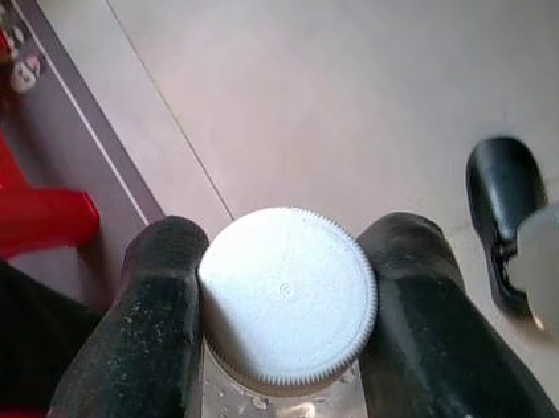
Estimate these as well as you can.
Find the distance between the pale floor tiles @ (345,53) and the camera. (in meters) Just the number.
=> 0.632
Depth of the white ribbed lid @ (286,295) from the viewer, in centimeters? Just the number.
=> 7.9
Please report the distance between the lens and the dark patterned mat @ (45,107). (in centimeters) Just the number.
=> 75.4
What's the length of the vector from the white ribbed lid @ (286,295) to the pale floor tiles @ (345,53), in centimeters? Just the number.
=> 59.1
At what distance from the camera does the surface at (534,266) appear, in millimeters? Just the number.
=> 372
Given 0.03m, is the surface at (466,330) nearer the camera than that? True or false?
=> false
